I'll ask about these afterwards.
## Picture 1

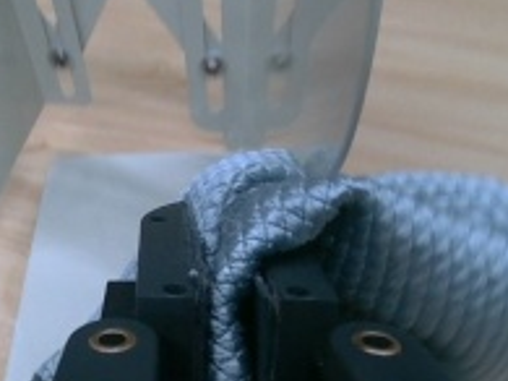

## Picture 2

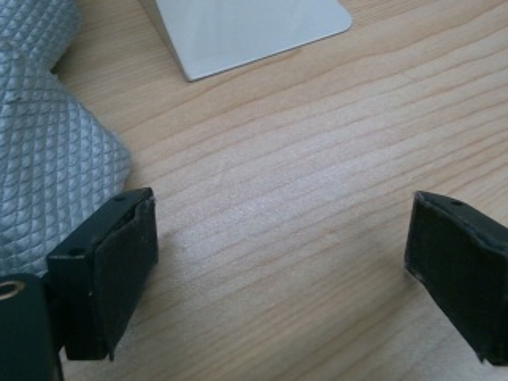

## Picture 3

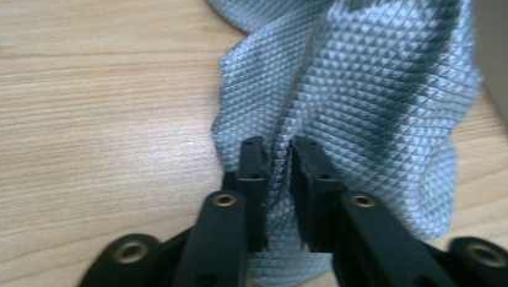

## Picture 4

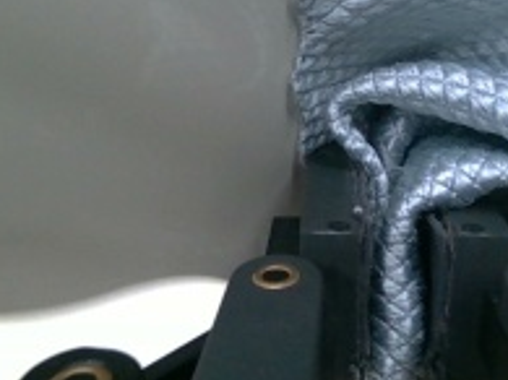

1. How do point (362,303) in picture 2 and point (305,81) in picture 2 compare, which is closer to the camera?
Point (362,303) in picture 2
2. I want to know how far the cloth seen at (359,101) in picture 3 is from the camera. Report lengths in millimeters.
93mm
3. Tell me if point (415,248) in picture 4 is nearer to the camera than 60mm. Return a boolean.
False
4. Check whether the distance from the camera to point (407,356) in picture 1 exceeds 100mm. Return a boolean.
False
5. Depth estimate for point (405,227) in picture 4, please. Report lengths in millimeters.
84mm
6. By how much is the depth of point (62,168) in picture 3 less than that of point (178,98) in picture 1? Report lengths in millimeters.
166mm
